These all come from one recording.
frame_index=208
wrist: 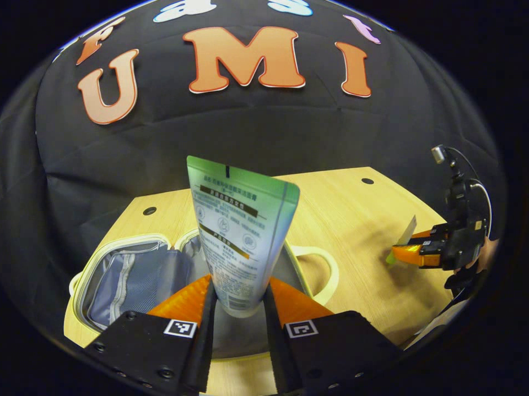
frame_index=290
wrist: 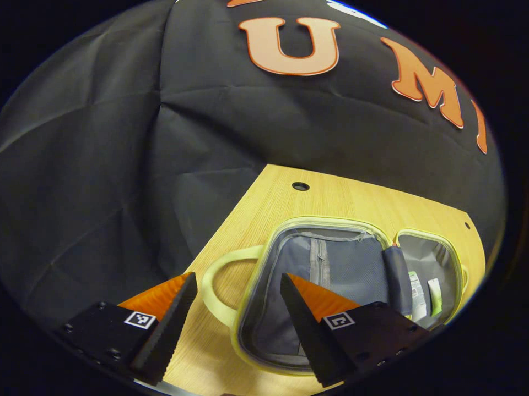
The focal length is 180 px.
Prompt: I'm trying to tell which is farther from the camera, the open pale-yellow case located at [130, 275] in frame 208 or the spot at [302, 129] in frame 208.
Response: the spot at [302, 129] in frame 208

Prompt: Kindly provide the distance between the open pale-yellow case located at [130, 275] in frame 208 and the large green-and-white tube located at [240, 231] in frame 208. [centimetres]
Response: about 35.7 centimetres

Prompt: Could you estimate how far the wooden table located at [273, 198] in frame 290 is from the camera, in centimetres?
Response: about 49.0 centimetres

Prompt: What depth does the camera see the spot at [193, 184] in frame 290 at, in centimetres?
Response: about 68.9 centimetres

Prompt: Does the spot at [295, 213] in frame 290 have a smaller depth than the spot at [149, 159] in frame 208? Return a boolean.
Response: true

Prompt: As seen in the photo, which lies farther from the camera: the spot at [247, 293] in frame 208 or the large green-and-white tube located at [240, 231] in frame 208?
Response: the spot at [247, 293] in frame 208

